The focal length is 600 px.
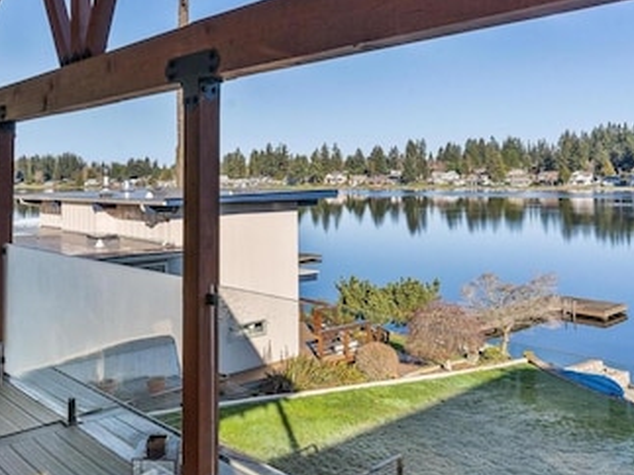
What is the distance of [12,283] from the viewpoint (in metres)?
5.14

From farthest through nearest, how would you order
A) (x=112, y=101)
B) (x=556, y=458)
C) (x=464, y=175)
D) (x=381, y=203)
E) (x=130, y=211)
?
(x=130, y=211)
(x=381, y=203)
(x=464, y=175)
(x=112, y=101)
(x=556, y=458)

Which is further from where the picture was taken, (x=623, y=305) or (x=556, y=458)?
(x=623, y=305)

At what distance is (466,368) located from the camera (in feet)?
12.9

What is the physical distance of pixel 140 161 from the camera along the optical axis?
980 centimetres

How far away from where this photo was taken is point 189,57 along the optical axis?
10.1ft

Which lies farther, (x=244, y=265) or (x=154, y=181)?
(x=154, y=181)

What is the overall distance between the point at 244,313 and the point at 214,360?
31 centimetres

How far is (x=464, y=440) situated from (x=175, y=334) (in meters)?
1.71

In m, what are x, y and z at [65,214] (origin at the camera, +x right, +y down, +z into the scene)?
(-4.04, -0.36, 9.17)

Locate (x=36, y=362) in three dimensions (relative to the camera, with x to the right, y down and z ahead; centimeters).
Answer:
(-237, 105, 483)

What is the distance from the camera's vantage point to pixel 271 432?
369 cm

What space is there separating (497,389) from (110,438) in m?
2.46

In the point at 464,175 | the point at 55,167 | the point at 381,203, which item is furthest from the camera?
the point at 55,167

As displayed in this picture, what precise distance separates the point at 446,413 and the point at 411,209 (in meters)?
1.96

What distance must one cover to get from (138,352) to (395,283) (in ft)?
8.80

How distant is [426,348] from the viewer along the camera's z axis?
431cm

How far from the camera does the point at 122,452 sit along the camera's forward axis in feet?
12.4

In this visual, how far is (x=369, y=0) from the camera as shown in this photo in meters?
2.31

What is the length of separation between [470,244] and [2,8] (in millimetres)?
5695

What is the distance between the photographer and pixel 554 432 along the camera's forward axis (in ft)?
10.6

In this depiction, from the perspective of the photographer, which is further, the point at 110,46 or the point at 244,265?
the point at 244,265

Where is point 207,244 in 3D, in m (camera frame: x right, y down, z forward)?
(-0.59, 0.03, 3.12)
